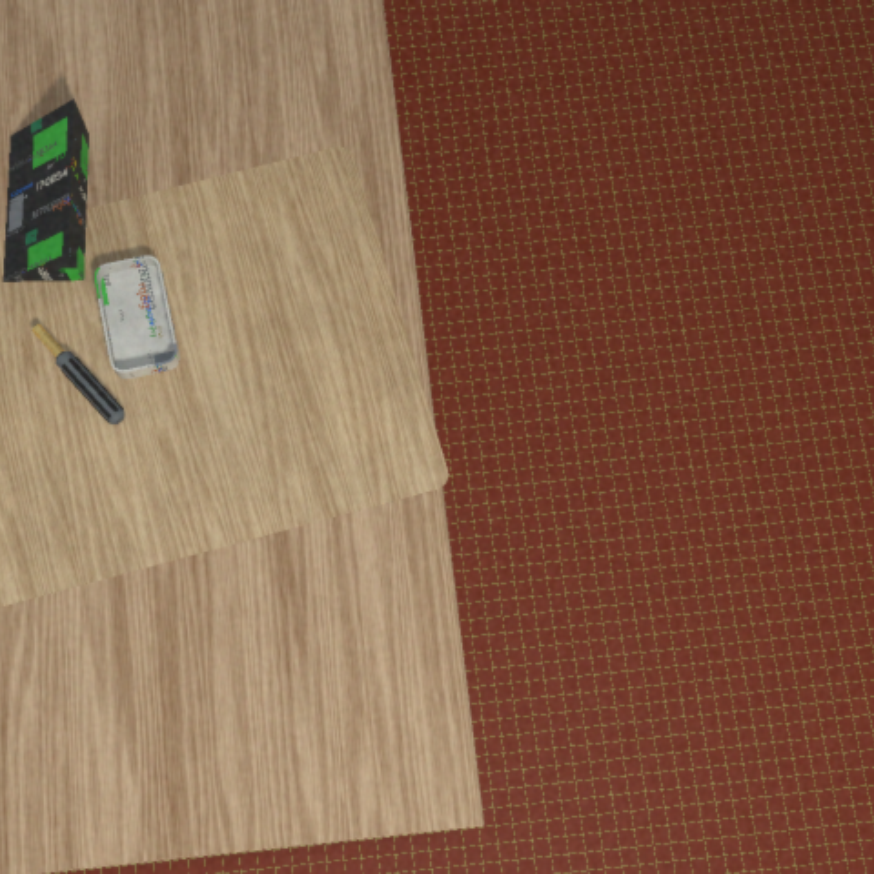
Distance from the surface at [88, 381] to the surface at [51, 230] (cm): 12 cm
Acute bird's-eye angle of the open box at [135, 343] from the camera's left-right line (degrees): 76 degrees
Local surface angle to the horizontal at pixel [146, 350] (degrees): 0 degrees
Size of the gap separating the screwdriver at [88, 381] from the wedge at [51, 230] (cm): 4 cm
